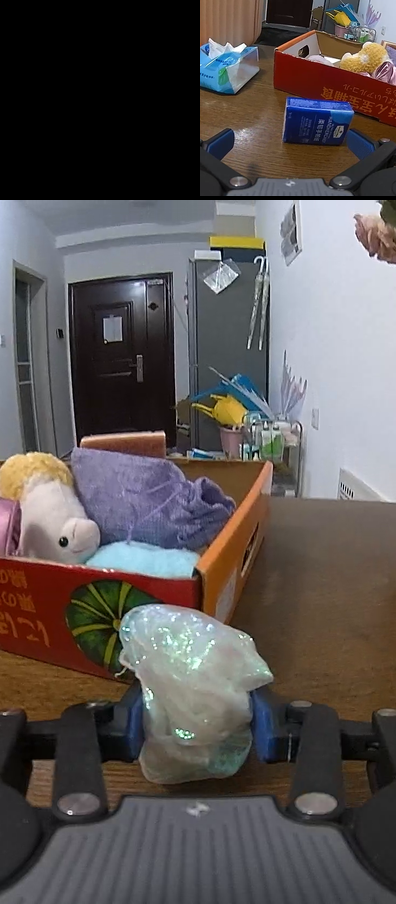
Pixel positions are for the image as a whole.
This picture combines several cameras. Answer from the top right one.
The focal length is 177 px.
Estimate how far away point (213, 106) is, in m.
0.246
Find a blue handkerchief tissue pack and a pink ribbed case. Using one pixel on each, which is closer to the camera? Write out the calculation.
Blue handkerchief tissue pack: at (315, 123), depth: about 18.6 cm
Pink ribbed case: at (209, 4), depth: about 33.7 cm
Comparison: 18.6 < 33.7
Closer: blue handkerchief tissue pack
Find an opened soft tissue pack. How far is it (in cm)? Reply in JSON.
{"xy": [218, 68], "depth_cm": 27.1}
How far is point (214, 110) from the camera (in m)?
0.240
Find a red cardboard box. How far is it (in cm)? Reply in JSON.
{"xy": [363, 91], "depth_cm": 24.3}
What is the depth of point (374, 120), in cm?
25.7
